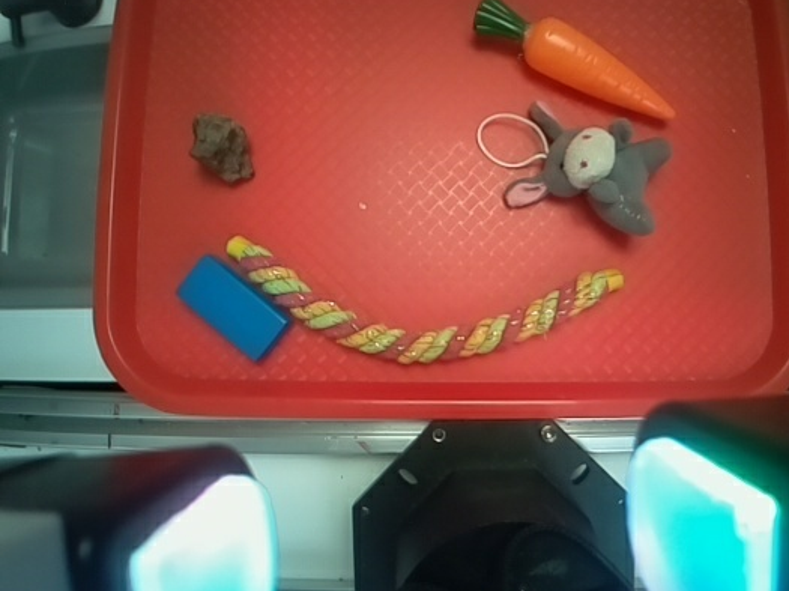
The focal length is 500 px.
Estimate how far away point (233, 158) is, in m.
0.265
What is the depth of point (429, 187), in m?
0.282
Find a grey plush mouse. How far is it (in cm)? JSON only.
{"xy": [595, 161], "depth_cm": 25.1}
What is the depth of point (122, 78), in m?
0.271
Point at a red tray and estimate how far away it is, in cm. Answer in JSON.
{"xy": [332, 41], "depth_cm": 28.6}
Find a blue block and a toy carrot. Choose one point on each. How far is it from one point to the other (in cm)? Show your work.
Blue block: pixel (212, 289), depth ≈ 26.5 cm
Toy carrot: pixel (562, 53), depth ≈ 26.8 cm
Gap in the image plane ≈ 23.1 cm
Depth gap = 26.8 - 26.5 = 0.3 cm
Straight-line distance = sqrt(gap in the image plane^2 + depth gap^2) = sqrt(23.1^2 + 0.3^2) = 23.1 cm
